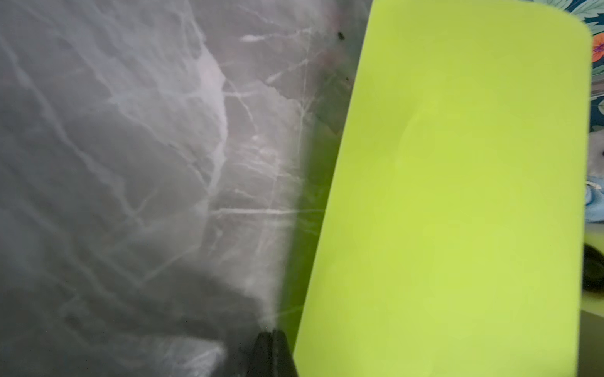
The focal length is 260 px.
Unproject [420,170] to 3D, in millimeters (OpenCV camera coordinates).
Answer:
(45, -6, 105)

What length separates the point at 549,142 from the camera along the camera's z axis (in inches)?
4.12

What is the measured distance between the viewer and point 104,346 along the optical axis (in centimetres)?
6.1

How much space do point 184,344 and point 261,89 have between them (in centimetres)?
8.4

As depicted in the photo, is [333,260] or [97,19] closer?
[97,19]

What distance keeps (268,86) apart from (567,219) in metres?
0.117

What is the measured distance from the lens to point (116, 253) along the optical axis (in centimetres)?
6.4

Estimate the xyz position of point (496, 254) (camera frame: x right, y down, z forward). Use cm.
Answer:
(6.9, 2.3, 10.0)

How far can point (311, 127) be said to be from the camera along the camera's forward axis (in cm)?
11.2

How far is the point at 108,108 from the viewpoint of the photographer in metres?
0.065

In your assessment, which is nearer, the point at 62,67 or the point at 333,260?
the point at 62,67

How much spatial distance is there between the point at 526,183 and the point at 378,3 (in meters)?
0.089

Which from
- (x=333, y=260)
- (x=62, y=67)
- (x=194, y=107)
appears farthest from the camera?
(x=333, y=260)

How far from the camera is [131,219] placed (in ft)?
0.219

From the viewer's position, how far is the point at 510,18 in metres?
0.112

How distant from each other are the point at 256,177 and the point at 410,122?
0.210ft

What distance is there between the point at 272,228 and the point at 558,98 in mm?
115

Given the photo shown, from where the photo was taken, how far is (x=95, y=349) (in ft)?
0.195

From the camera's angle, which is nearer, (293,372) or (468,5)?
(293,372)

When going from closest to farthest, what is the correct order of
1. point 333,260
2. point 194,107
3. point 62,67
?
1. point 62,67
2. point 194,107
3. point 333,260

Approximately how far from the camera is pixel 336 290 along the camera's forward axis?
0.329ft

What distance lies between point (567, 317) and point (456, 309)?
0.037m

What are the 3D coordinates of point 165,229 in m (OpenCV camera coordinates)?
(-0.040, 0.011, 0.072)
